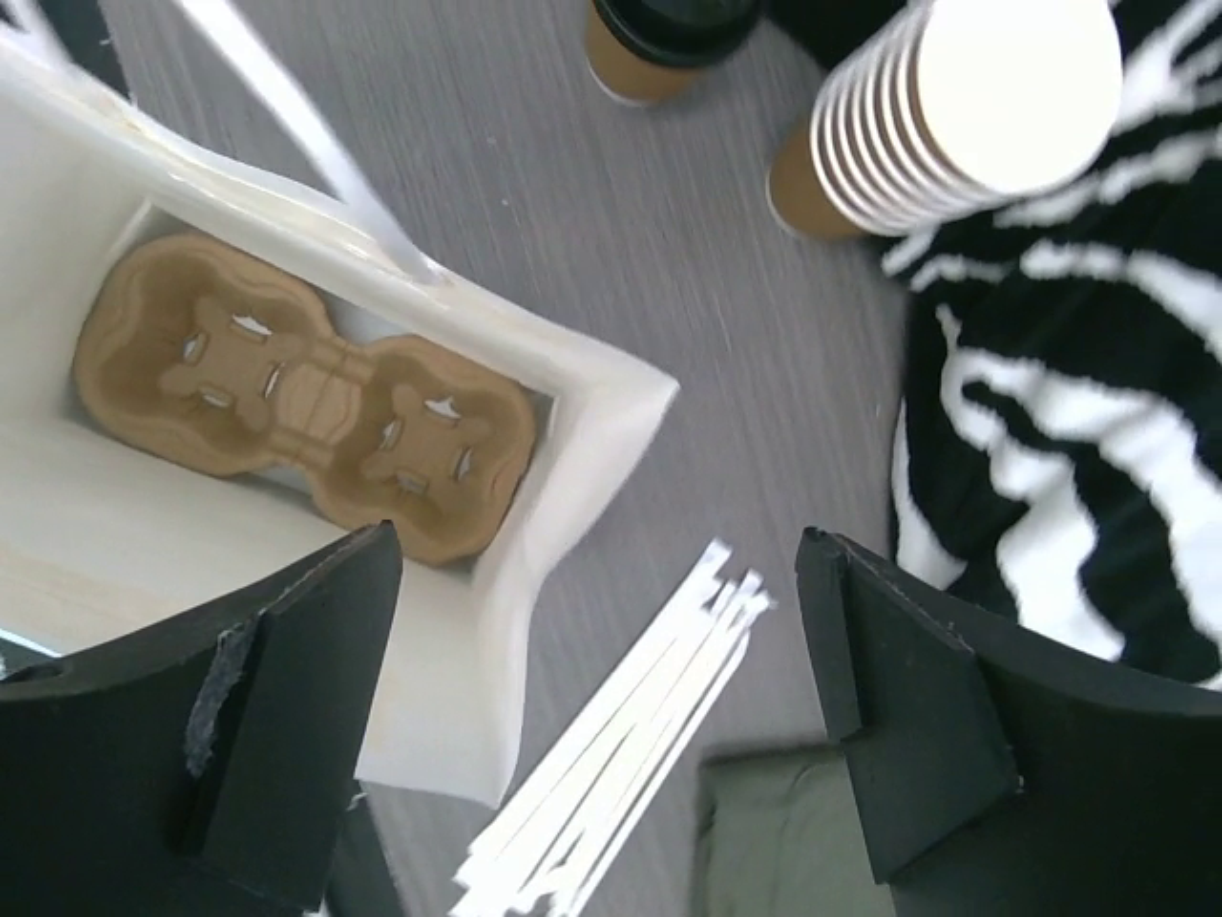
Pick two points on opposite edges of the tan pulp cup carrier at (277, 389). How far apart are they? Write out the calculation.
Actual size: about 21.0 cm
Opposite edges: (97, 307), (510, 496)
Size in the image = sqrt((510 - 97)^2 + (496 - 307)^2) = 454 px
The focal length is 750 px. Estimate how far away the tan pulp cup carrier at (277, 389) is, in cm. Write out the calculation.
Distance from the camera = focal length * actual size / size in the image = 750 * 21.0 / 454 = 34.7 cm
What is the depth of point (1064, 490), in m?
0.372
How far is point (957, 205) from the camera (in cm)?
32.3
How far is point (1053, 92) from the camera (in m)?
0.281
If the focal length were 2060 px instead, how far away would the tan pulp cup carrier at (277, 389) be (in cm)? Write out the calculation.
Distance from the camera = focal length * actual size / size in the image = 2060 * 21.0 / 454 = 95.3 cm
